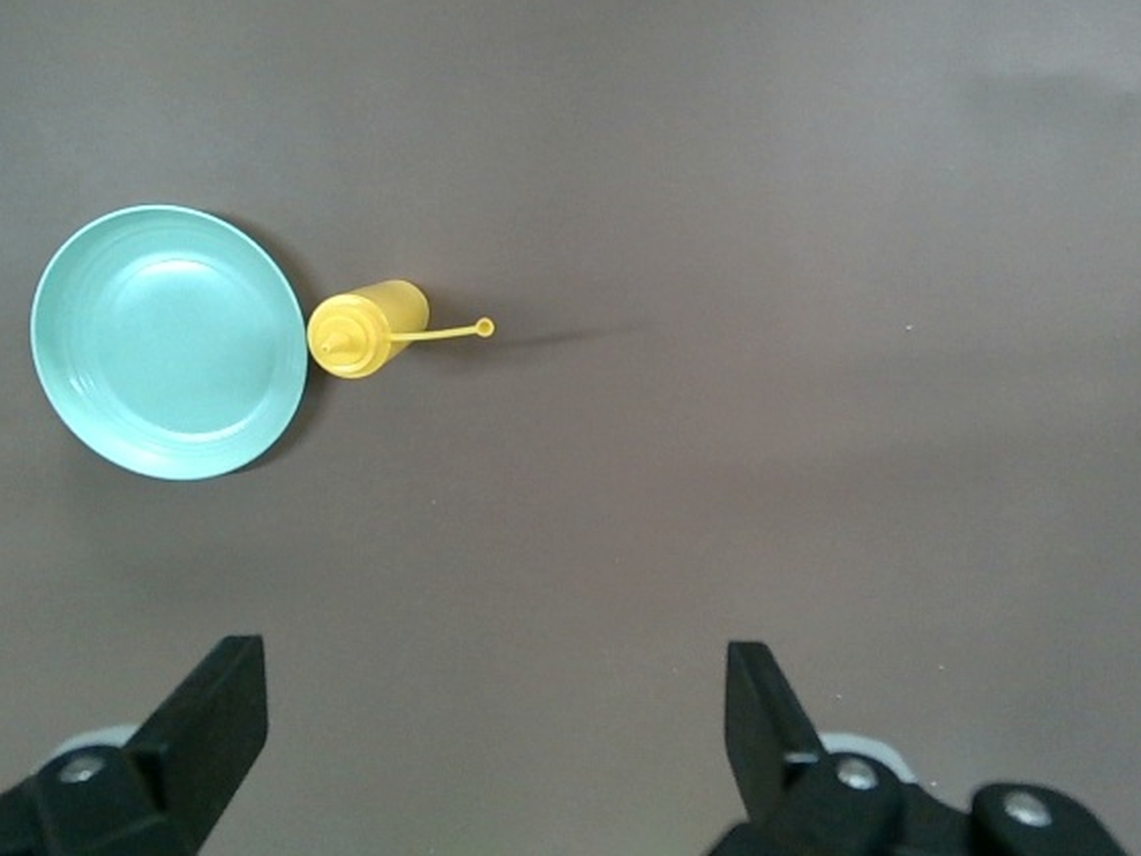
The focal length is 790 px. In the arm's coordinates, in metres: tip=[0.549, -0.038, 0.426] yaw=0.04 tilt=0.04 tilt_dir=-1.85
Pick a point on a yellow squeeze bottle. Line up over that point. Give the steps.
Yellow squeeze bottle: pixel (367, 326)
Where the gripper would land: (540, 364)
Offset right in the picture ≈ -0.091 m
Offset up in the picture ≈ 0.043 m
Picture right, in the arm's axes = (cos(yaw), sin(yaw)) = (cos(0.04), sin(0.04)) = (0.999, 0.040)
Picture up, in the arm's axes = (-sin(yaw), cos(yaw)) = (-0.040, 0.999)
Move = offset right × picture right + offset up × picture up = -0.091 × (0.999, 0.040) + 0.043 × (-0.040, 0.999) = (-0.093, 0.039) m
Target = tip + move = (0.549, -0.038) + (-0.093, 0.039) = (0.456, 0.001) m
Length of the move = √((-0.093)² + 0.039²) = 0.101 m
Lined up before the move (within 0.02 m)? 0.101 ≥ 0.02, so no
